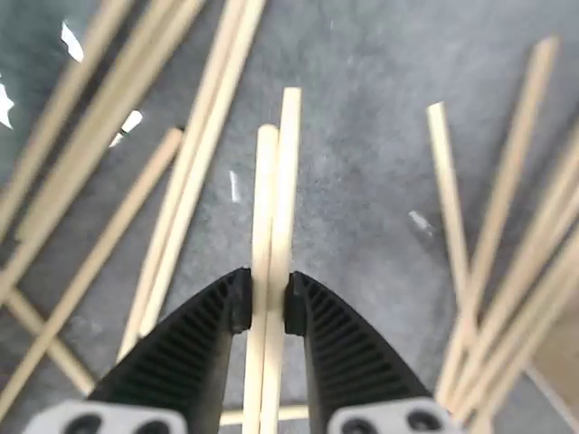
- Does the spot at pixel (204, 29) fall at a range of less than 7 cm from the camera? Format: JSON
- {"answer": false}
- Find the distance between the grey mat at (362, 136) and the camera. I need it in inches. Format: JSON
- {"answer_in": 5.9}
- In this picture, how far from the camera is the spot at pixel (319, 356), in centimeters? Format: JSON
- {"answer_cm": 9.7}
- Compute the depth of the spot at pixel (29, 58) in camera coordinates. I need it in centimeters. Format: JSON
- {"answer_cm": 13.9}
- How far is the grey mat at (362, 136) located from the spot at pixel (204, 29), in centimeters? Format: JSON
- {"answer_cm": 6.5}
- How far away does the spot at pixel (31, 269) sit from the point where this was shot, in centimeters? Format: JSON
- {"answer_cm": 17.1}
